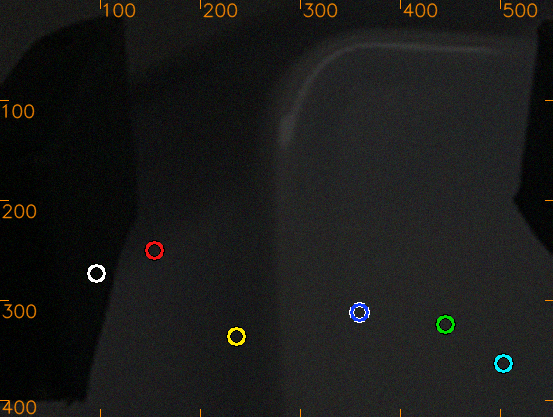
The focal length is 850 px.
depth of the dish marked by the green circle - 18 cm
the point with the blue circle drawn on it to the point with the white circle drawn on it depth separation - 9 cm
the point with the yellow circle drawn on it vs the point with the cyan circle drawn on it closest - the point with the cyan circle drawn on it
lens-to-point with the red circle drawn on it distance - 24 cm
